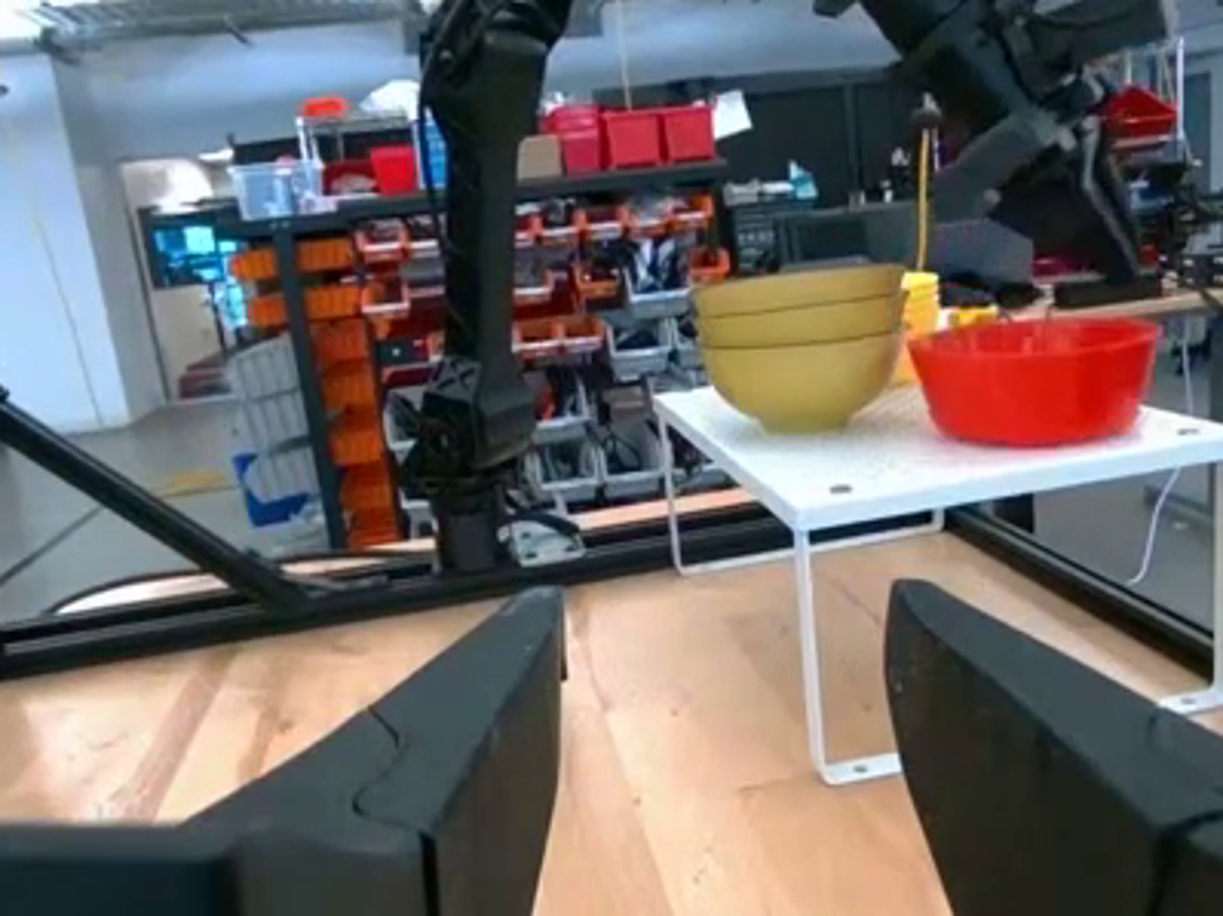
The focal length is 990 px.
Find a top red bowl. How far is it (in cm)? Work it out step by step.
Position in the image: (1034, 384)
Opposite edges: (921, 382), (1147, 382)
Size in pixels = 1147 - 921 = 226 px
Real size: about 10.4 cm
Depth = focal length * real size / size in pixels = 990 * 10.4 / 226 = 45.6 cm
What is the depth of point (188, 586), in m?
0.834
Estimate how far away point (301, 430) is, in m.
3.203
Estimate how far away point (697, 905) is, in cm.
38.9
